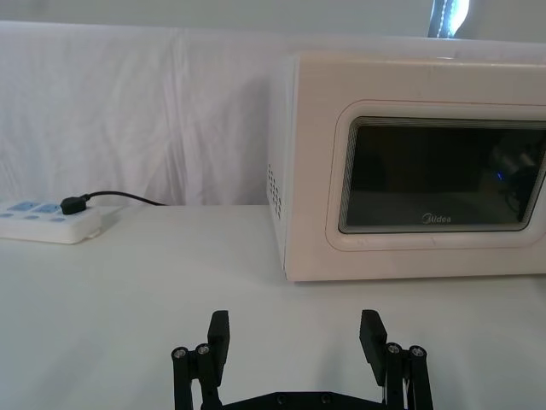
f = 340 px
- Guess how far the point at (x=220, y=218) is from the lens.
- It's 57.0 centimeters away.
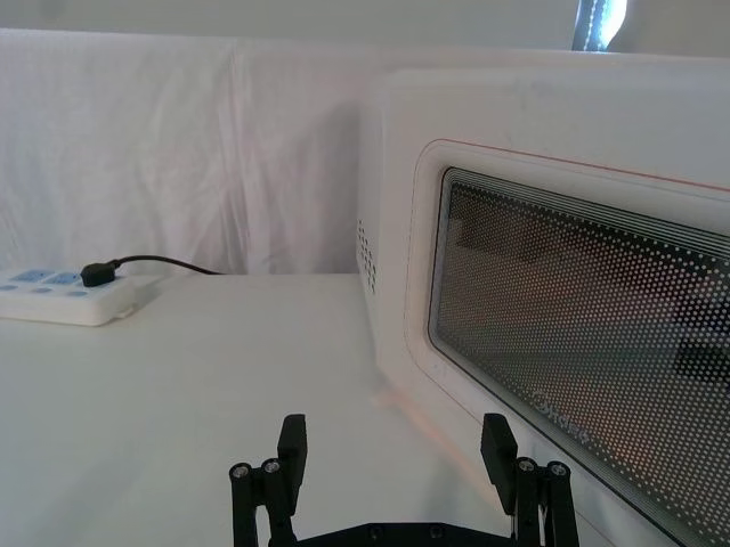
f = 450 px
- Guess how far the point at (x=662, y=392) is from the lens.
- It's 17.8 centimeters away.
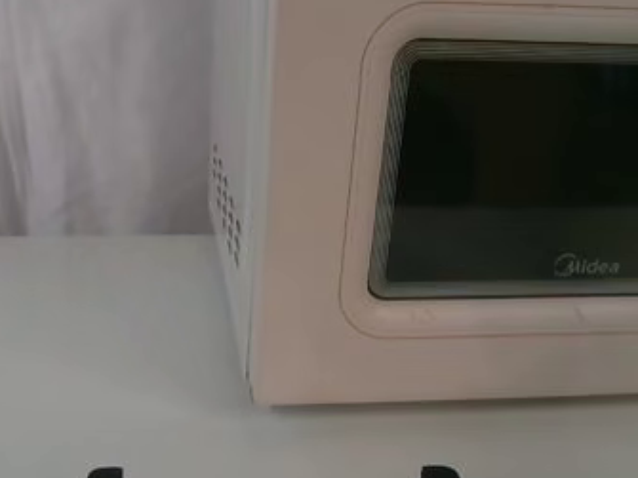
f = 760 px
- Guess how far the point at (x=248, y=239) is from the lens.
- It's 36.4 centimeters away.
